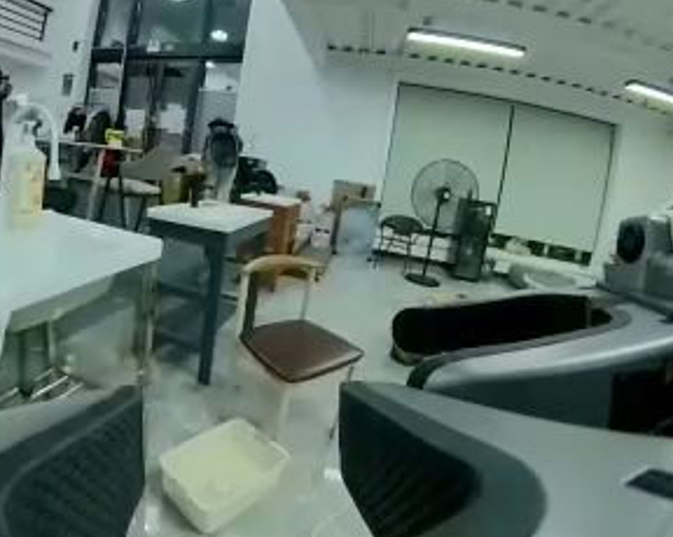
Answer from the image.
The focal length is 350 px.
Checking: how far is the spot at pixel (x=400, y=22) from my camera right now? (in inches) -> about 137 inches
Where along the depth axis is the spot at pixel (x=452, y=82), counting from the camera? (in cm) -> about 470 centimeters
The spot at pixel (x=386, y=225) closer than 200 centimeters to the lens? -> no
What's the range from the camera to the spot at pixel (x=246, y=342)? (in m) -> about 1.23 meters
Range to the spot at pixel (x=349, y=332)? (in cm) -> about 256 centimeters
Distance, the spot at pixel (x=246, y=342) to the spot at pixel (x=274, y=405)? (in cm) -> about 48 centimeters
